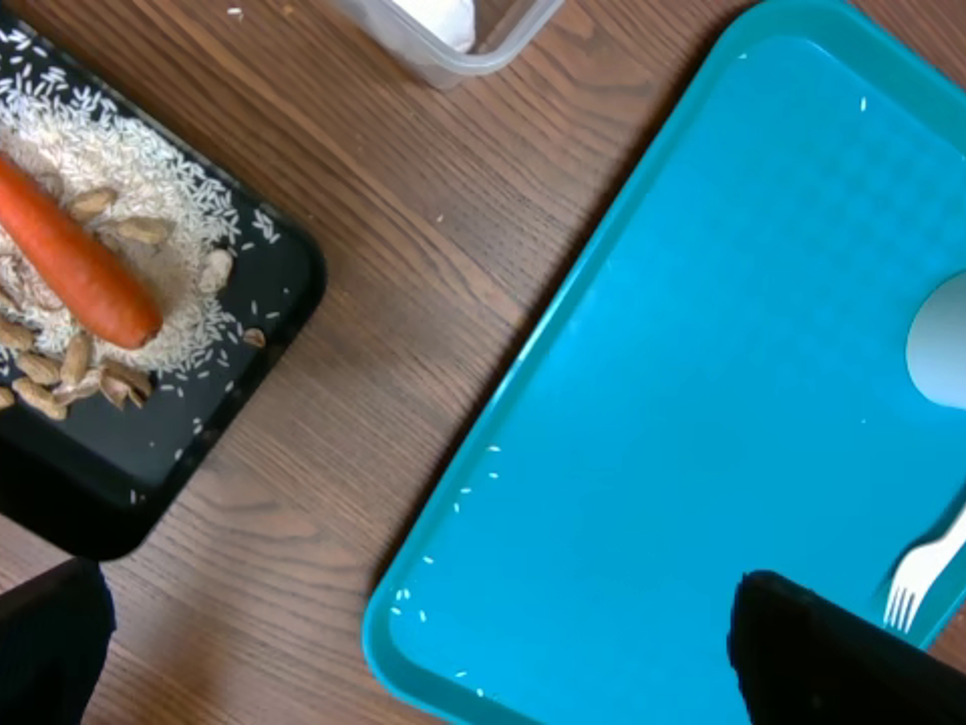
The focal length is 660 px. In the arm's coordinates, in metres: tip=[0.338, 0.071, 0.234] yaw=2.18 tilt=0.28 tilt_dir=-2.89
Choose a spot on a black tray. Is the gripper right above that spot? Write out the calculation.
Black tray: pixel (83, 476)
Where the gripper would land: (374, 337)
Error right in the image ≈ -0.147 m
Error up in the image ≈ -0.071 m
Image right, in the arm's axes = (cos(yaw), sin(yaw)) = (cos(2.18), sin(2.18)) = (-0.572, 0.820)
Image up, in the arm's axes = (-sin(yaw), cos(yaw)) = (-0.820, -0.572)
Move = error right × image right + error up × image up = -0.147 × (-0.572, 0.820) + (-0.071) × (-0.820, -0.572) = (0.142, -0.080) m
Goal = tip + move = (0.338, 0.071) + (0.142, -0.080) = (0.480, -0.009) m
Distance to move = √(0.142² + (-0.080)²) = 0.163 m
Lined up (within 0.02 m)? 0.163 ≥ 0.02, so no
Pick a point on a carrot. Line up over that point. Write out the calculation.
Carrot: pixel (109, 303)
Where the gripper would land: (374, 337)
Error right in the image ≈ -0.114 m
Error up in the image ≈ 0.021 m
Image right, in the arm's axes = (cos(yaw), sin(yaw)) = (cos(2.18), sin(2.18)) = (-0.572, 0.820)
Image up, in the arm's axes = (-sin(yaw), cos(yaw)) = (-0.820, -0.572)
Move = error right × image right + error up × image up = -0.114 × (-0.572, 0.820) + 0.021 × (-0.820, -0.572) = (0.048, -0.105) m
Goal = tip + move = (0.338, 0.071) + (0.048, -0.105) = (0.386, -0.034) m
Distance to move = √(0.048² + (-0.105)²) = 0.115 m
Already lined up (within 0.02 m)? 0.115 ≥ 0.02, so no
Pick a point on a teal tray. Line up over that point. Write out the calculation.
Teal tray: pixel (709, 442)
Where the gripper would land: (374, 337)
Error right in the image ≈ 0.180 m
Error up in the image ≈ -0.056 m
Image right, in the arm's axes = (cos(yaw), sin(yaw)) = (cos(2.18), sin(2.18)) = (-0.572, 0.820)
Image up, in the arm's axes = (-sin(yaw), cos(yaw)) = (-0.820, -0.572)
Move = error right × image right + error up × image up = 0.180 × (-0.572, 0.820) + (-0.056) × (-0.820, -0.572) = (-0.057, 0.180) m
Goal = tip + move = (0.338, 0.071) + (-0.057, 0.180) = (0.281, 0.251) m
Distance to move = √((-0.057)² + 0.180²) = 0.189 m
Already lined up (within 0.02 m)? 0.189 ≥ 0.02, so no
